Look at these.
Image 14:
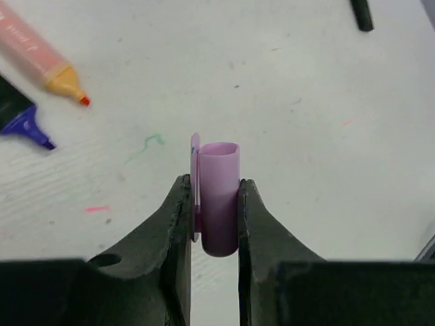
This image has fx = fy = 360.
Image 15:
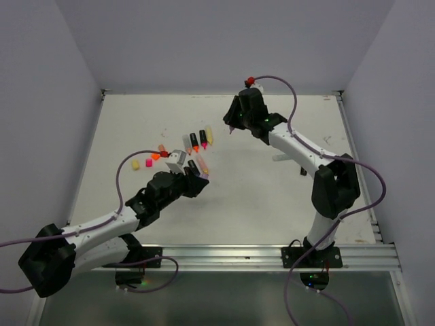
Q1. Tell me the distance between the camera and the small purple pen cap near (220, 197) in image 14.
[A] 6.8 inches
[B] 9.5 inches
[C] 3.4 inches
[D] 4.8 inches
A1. [D]

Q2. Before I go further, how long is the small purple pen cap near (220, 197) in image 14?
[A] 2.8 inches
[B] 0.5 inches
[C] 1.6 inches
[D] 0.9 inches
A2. [C]

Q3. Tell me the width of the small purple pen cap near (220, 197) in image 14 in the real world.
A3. 0.6 inches

